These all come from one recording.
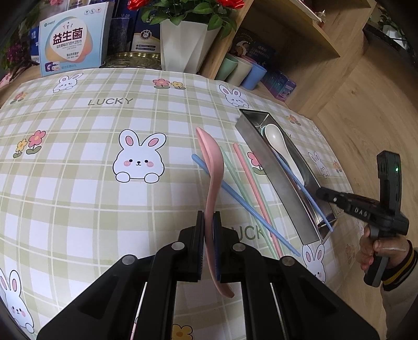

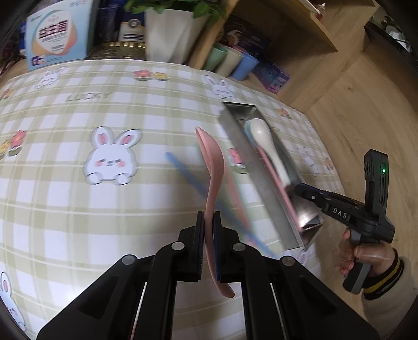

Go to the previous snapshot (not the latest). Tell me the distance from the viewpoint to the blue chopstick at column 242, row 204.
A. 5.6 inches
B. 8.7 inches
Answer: B
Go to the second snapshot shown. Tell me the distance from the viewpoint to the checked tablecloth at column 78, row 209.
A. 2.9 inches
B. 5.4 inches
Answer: B
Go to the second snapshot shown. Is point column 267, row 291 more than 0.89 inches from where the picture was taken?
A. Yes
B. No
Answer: A
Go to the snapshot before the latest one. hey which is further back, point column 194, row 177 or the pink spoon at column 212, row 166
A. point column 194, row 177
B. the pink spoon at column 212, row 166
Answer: A
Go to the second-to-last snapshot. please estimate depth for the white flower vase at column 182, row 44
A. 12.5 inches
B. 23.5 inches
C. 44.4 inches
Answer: A
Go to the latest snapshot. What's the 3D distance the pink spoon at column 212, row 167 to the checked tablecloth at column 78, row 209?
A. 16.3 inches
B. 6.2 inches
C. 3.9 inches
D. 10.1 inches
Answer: B
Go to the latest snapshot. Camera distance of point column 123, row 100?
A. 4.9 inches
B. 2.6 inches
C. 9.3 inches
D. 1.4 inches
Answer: C
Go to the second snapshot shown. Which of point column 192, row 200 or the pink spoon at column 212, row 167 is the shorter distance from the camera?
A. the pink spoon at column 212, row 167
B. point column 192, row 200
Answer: A
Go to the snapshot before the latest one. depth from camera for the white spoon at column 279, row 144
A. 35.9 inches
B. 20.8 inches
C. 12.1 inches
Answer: C
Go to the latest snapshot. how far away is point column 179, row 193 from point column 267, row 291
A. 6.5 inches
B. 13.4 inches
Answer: A
